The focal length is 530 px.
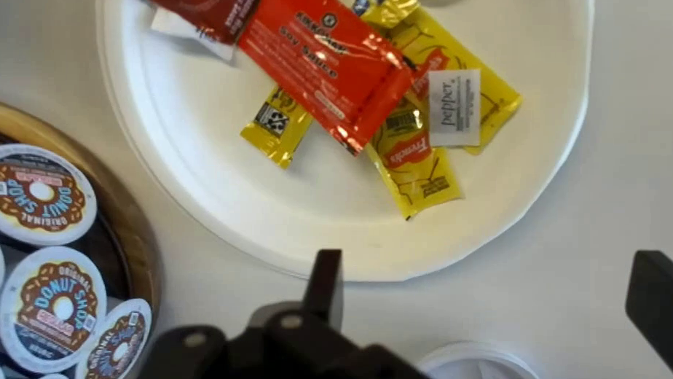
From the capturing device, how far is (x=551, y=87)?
9.60 inches

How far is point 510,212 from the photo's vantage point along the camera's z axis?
0.855 feet

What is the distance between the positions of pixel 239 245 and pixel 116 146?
8.2 cm

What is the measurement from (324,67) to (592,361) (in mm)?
234

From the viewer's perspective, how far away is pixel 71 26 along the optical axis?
0.27 meters

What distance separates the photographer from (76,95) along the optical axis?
28.3cm

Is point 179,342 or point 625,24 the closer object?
point 179,342

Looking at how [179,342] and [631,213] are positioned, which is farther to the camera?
[631,213]

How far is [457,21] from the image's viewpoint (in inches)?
9.77

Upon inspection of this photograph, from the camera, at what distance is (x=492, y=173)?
266 millimetres

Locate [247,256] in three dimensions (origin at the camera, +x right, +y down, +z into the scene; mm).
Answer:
(-50, 38, 305)

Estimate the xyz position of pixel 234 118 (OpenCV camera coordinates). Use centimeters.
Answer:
(-5.1, -3.5, 27.5)

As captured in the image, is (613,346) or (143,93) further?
(613,346)

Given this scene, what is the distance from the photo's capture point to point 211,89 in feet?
0.89

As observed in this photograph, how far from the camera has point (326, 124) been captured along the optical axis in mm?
242

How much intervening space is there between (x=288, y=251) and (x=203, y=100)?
3.43 inches

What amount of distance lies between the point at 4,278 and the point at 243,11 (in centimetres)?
14.8
